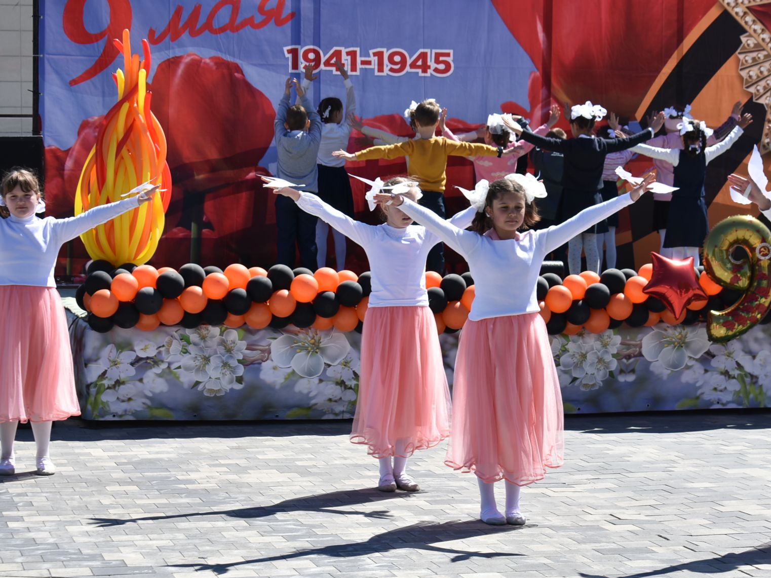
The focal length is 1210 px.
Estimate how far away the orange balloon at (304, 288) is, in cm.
855.5
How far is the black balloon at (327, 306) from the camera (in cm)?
857.0
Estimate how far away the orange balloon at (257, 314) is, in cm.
856.2
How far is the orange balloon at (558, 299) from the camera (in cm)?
892.2
